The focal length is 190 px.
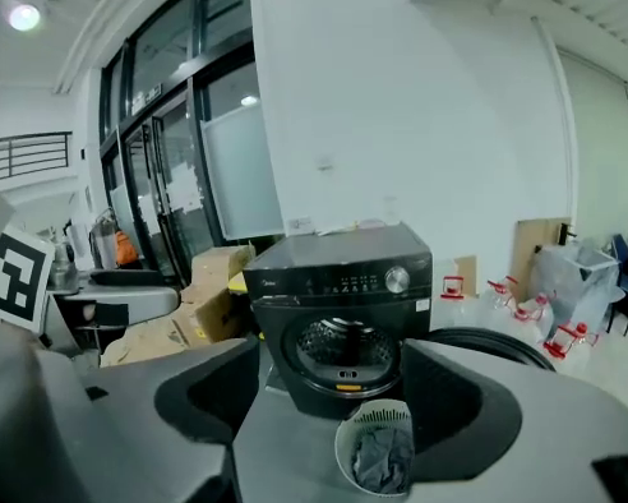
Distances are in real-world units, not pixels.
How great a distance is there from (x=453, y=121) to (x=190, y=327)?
2.24 metres

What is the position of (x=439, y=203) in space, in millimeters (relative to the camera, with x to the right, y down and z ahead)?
(806, -311, 1073)

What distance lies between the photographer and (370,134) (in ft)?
3.46

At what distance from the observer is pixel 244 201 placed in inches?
71.03

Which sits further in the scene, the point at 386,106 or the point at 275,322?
the point at 386,106

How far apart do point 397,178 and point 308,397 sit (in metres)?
1.31

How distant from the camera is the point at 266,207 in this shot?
1.76 m

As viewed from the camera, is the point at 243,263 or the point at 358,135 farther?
the point at 243,263

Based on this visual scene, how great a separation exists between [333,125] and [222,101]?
1.37m

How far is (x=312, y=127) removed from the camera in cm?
113.0

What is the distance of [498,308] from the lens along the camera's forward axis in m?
0.77

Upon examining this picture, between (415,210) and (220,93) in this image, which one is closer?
(415,210)

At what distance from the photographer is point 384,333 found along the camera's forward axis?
0.56 m

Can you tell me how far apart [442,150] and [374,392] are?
4.460 ft

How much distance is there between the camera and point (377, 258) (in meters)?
0.49

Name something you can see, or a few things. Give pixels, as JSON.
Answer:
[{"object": "drum", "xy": [342, 345]}, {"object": "basket", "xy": [347, 434]}]

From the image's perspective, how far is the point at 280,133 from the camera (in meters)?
1.20

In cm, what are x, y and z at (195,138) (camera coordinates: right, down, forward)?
(-121.8, -113.4, 165.2)
